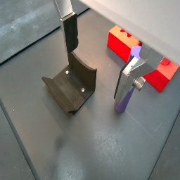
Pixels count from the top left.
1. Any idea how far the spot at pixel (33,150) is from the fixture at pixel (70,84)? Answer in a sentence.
distance from the spot at pixel (33,150) to the fixture at pixel (70,84) is roughly 16.6 cm
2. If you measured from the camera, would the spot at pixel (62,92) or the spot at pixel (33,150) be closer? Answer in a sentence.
Of the spot at pixel (62,92) and the spot at pixel (33,150), the lower depth value goes to the spot at pixel (33,150).
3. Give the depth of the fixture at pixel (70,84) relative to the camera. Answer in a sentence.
The distance between the lens and the fixture at pixel (70,84) is 34.5 cm.
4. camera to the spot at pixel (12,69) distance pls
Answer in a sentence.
Relative to the camera, the spot at pixel (12,69) sits at a depth of 38.1 cm.
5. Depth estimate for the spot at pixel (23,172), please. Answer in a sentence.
Measured from the camera, the spot at pixel (23,172) is 23.1 cm away.
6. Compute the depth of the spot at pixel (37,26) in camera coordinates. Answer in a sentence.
Relative to the camera, the spot at pixel (37,26) sits at a depth of 44.2 cm.
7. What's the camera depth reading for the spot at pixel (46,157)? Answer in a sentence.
Relative to the camera, the spot at pixel (46,157) sits at a depth of 26.1 cm.
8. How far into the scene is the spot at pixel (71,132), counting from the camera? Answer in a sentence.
From the viewpoint of this photo, the spot at pixel (71,132) is 28.8 cm away.
